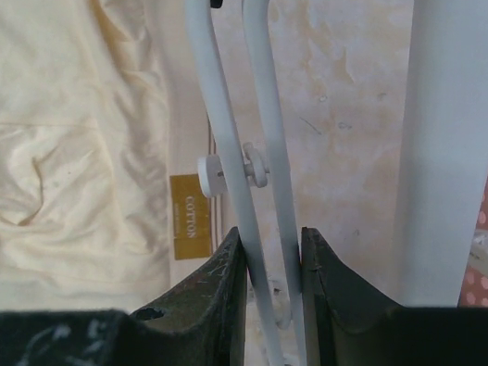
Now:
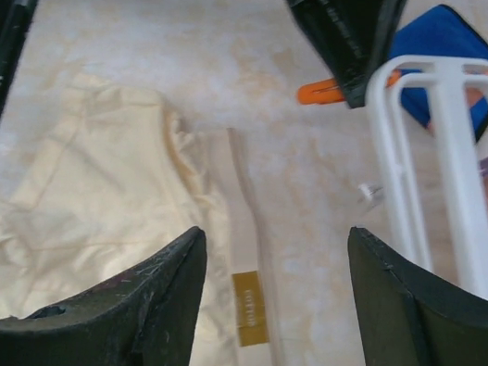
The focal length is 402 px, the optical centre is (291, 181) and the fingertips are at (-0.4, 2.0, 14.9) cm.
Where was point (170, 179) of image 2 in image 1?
[93, 44]
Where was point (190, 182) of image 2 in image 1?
[119, 50]
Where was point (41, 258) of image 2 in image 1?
out of view
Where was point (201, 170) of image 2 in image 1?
[139, 34]
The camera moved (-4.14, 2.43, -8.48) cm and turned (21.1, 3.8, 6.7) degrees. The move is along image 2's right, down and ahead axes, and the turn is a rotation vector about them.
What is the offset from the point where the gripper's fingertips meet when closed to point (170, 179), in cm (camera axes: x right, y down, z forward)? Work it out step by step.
Match in image 1: (93, 44)
Lens distortion: small
With the camera's turn undone = (93, 44) rotated by (-21.1, -3.8, -6.7) degrees = (62, 220)
Parallax in x = 62 - 170 = -108 px
Pixels from centre = 62 - 291 = -229 px
Depth = (focal length × move right - pixels from centre × move ahead) / parallax = (402 × (-4.14) - (-229) × (-8.48)) / (-108) = (-1664.28 - 1941.92) / (-108) = -3606.2 / (-108) = 33.4 cm
Right of the camera = (x - centre x) × depth / focal length = (170 - 291) × 33.4 / 402 = -10.1 cm
Down from the camera = (y - centre y) × depth / focal length = (179 - 181) × 33.4 / 402 = -0.2 cm
From the fingertips = (right, down, depth) - fingertips = (-10.1, -0.2, 33.4) - (-0.4, 2.0, 14.9) = (-9.7, -2.2, 18.5) cm
Is that point where the fingertips would close? no
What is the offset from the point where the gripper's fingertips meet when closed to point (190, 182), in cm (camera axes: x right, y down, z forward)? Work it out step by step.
Match in image 1: (119, 50)
Lens distortion: small
With the camera's turn undone = (119, 50) rotated by (-21.1, -3.8, -6.7) degrees = (89, 223)
Parallax in x = 89 - 190 = -101 px
Pixels from centre = 89 - 291 = -202 px
Depth = (focal length × move right - pixels from centre × move ahead) / parallax = (402 × (-4.14) - (-202) × (-8.48)) / (-101) = (-1664.28 - 1712.96) / (-101) = -3377.24 / (-101) = 33.4 cm
Right of the camera = (x - centre x) × depth / focal length = (190 - 291) × 33.4 / 402 = -8.4 cm
Down from the camera = (y - centre y) × depth / focal length = (182 - 181) × 33.4 / 402 = 0.1 cm
From the fingertips = (right, down, depth) - fingertips = (-8.4, 0.1, 33.4) - (-0.4, 2.0, 14.9) = (-8.0, -1.9, 18.5) cm
Is that point where the fingertips would close? no
